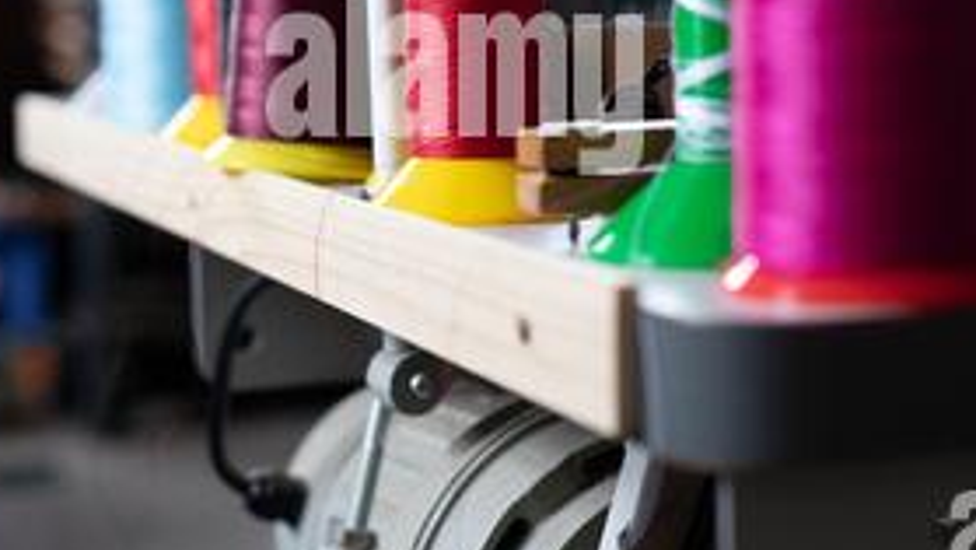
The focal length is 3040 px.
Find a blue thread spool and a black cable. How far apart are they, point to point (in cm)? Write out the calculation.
Blue thread spool: at (145, 8), depth: about 170.3 cm
Black cable: at (225, 467), depth: about 165.3 cm
Difference across the image: about 25.6 cm
Depth difference = 170.3 - 165.3 = 5.0 cm
Distance = sqrt(difference across the image^2 + depth difference^2) = sqrt(25.6^2 + 5.0^2) = 26.1 cm
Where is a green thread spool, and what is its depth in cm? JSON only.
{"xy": [701, 40], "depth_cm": 109.9}
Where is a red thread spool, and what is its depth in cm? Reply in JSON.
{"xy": [876, 33], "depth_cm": 100.7}
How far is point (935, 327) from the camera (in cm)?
100.3
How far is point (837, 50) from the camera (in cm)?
100.8
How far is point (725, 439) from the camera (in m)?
1.000
